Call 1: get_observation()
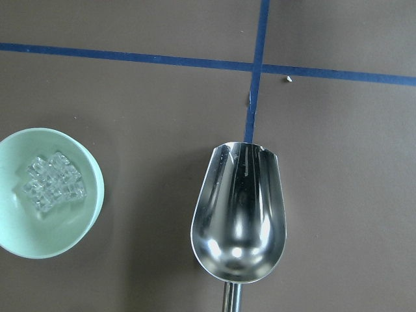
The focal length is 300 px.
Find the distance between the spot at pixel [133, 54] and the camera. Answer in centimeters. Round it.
37
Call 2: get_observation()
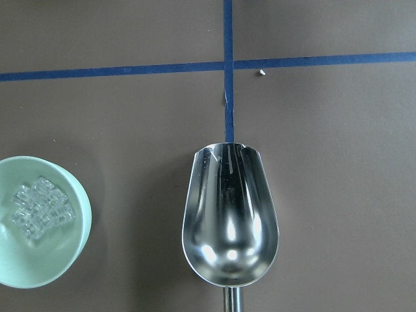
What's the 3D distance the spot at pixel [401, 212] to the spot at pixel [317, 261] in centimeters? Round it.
11
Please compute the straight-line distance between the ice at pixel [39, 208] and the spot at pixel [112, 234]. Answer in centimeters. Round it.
9
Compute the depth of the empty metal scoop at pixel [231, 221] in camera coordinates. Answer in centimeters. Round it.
31
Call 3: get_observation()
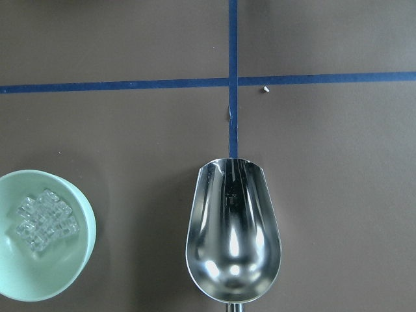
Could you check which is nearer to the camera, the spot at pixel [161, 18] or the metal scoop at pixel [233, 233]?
metal scoop at pixel [233, 233]
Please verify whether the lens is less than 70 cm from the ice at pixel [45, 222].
Yes
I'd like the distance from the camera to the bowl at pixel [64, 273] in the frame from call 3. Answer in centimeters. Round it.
34
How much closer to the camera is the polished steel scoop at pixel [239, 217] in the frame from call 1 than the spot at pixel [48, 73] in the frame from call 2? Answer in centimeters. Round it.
5
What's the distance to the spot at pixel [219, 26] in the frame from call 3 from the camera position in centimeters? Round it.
36
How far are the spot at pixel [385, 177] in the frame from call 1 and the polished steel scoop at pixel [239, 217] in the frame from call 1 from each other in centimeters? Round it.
17
